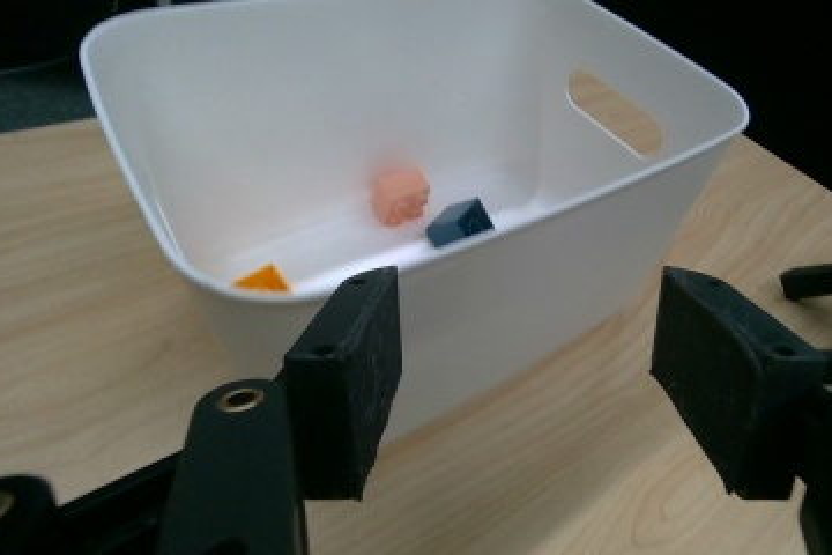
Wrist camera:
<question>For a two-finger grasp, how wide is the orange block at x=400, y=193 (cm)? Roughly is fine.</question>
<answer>4</answer>
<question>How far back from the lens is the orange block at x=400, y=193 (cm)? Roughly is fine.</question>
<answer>33</answer>
